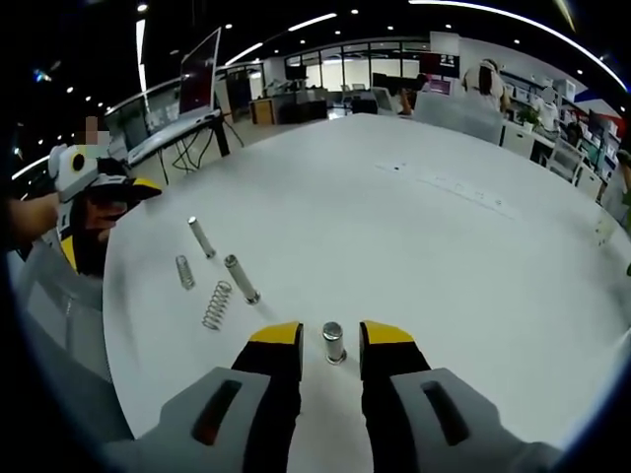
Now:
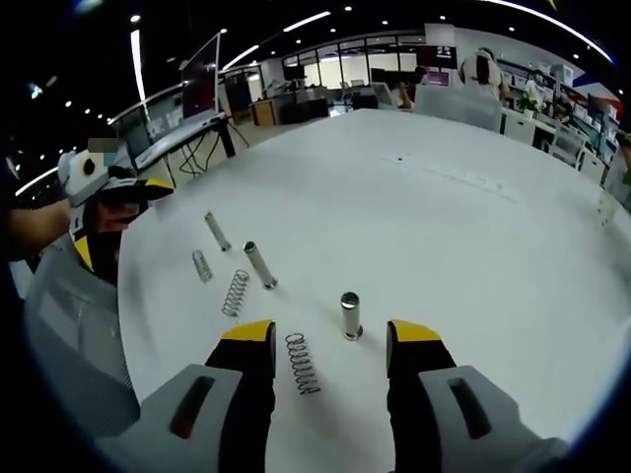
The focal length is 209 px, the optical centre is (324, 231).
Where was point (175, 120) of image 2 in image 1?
[175, 114]
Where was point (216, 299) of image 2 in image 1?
[197, 309]
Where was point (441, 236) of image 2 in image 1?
[435, 254]
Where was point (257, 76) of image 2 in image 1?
[259, 74]
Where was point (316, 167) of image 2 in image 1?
[310, 172]
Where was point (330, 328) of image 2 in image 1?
[313, 349]
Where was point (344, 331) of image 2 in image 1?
[327, 355]
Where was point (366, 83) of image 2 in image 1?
[367, 87]
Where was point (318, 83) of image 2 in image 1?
[319, 84]
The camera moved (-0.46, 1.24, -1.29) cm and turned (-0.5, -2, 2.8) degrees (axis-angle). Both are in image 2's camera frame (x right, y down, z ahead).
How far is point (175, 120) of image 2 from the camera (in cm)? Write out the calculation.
In image 1: (175, 114)
Lens distortion: too large to triangulate
Depth by eye ≈ 368.0 cm
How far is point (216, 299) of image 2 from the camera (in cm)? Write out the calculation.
In image 1: (197, 309)
Lens distortion: too large to triangulate
Depth by eye ≈ 20.1 cm
